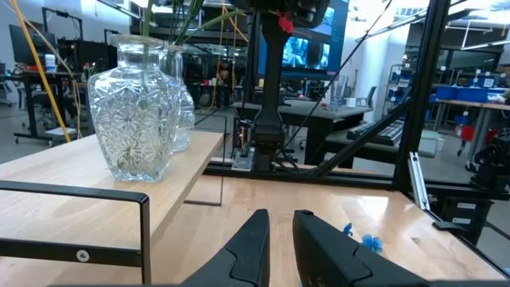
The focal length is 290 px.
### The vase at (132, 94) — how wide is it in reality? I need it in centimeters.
The breadth of the vase at (132, 94) is about 7.3 centimeters.

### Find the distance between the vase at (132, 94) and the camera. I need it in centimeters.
The distance from the camera to the vase at (132, 94) is 24.4 centimeters.

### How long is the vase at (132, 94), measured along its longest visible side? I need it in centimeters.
From one end to the other, the vase at (132, 94) is roughly 12.9 centimeters.

